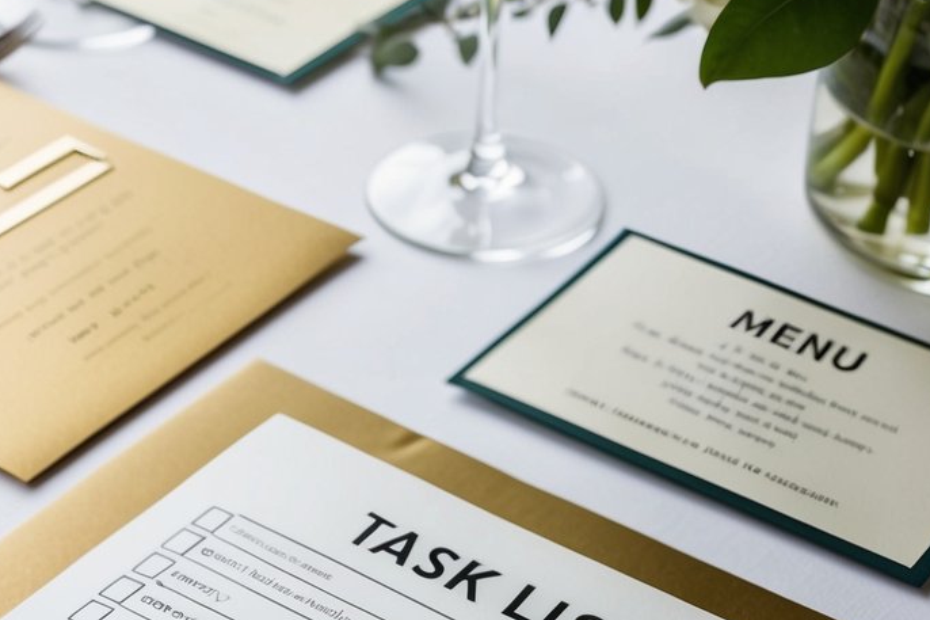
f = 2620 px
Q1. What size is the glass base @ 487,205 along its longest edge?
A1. roughly 0.065m

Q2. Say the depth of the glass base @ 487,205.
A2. roughly 0.730m

